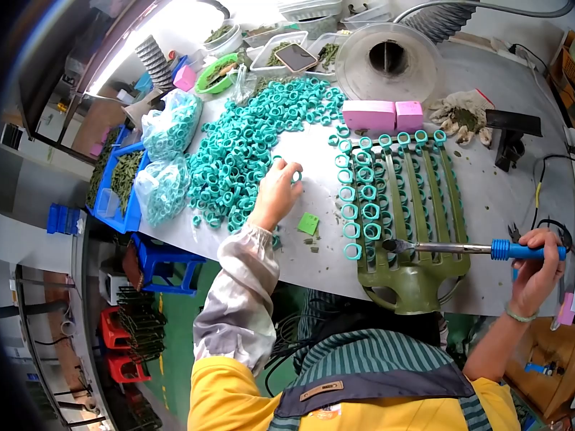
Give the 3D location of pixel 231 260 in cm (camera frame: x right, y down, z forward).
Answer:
(-9.0, 7.1, 34.0)

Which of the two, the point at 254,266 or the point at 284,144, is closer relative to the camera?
the point at 254,266

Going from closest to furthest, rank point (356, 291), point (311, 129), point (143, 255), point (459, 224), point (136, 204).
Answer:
point (459, 224) < point (356, 291) < point (311, 129) < point (136, 204) < point (143, 255)

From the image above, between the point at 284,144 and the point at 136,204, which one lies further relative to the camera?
the point at 136,204

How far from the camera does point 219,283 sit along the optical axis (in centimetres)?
34.0

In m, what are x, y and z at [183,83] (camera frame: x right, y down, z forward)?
(-0.490, -0.588, 0.789)

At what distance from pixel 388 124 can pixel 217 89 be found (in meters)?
0.618

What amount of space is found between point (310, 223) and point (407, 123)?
0.967 ft

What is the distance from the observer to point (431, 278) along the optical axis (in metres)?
0.287

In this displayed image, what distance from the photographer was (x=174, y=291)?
1.408 metres

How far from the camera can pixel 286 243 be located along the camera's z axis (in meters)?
0.465

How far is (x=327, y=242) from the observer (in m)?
0.430

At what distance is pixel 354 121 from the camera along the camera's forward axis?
435 mm

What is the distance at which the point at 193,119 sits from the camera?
2.029 ft

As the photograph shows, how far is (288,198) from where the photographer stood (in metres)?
0.395

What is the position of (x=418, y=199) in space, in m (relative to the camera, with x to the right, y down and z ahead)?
(0.227, -0.031, 0.338)

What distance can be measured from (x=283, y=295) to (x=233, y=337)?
90.7 centimetres

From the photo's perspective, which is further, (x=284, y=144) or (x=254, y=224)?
(x=284, y=144)

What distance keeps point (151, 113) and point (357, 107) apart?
2.022 feet

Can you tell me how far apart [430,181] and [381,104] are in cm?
18.5

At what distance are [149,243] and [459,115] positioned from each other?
4.982 ft

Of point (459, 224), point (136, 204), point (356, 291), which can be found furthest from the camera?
point (136, 204)

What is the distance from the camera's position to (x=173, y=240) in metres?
0.631
